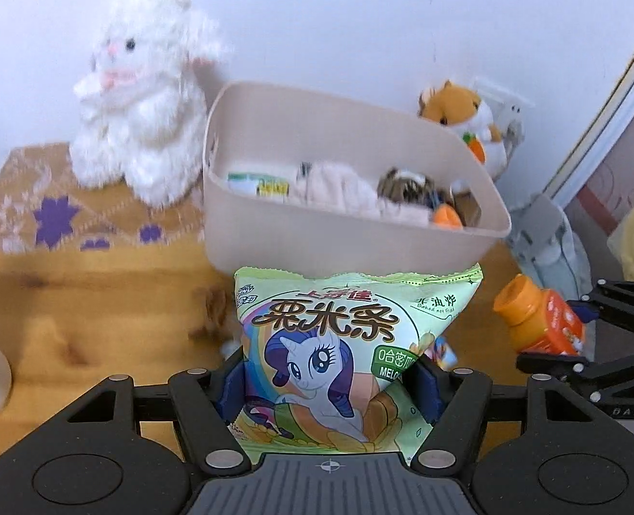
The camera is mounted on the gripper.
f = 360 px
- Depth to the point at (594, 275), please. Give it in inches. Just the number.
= 26
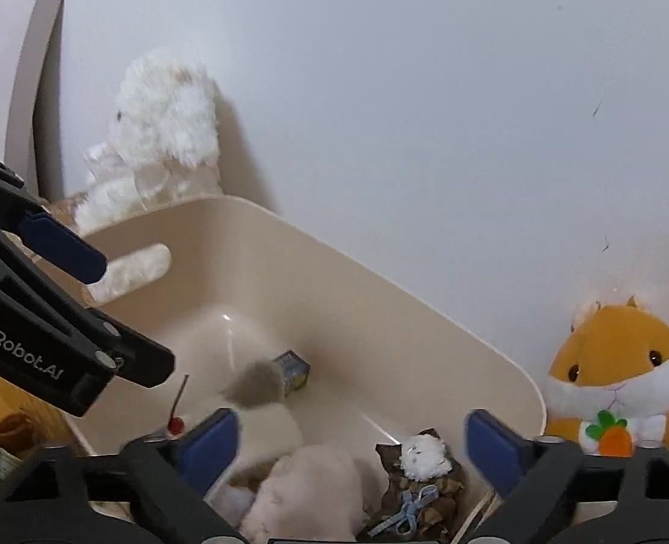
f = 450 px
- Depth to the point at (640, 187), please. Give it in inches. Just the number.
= 10
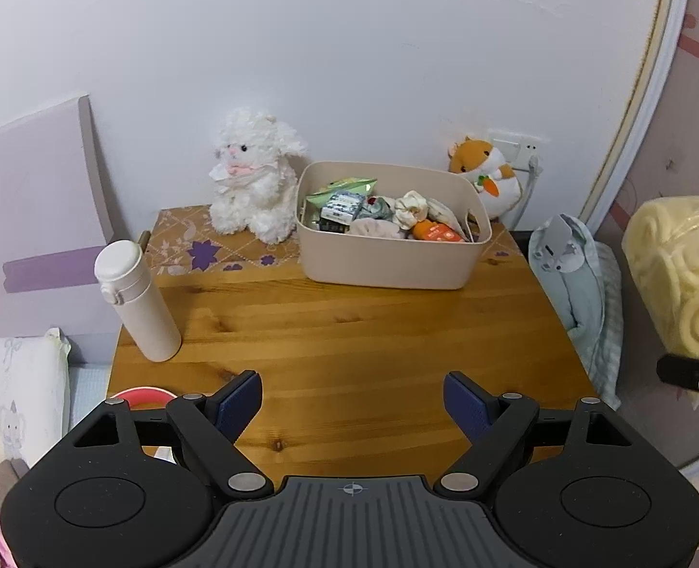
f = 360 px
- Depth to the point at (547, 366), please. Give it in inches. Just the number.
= 18
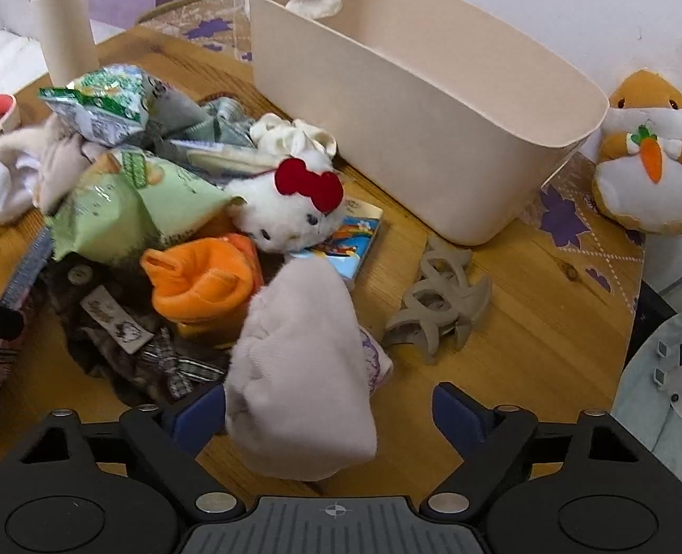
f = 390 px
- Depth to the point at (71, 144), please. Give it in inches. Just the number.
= 9
